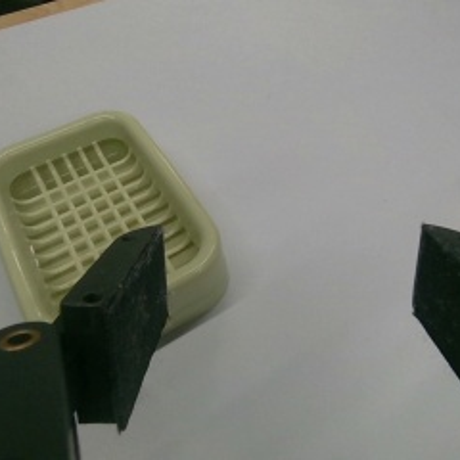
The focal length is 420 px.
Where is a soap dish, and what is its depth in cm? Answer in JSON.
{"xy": [85, 184], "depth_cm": 22.1}
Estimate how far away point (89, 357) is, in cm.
6.9
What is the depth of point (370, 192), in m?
0.233
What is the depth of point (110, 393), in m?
0.070
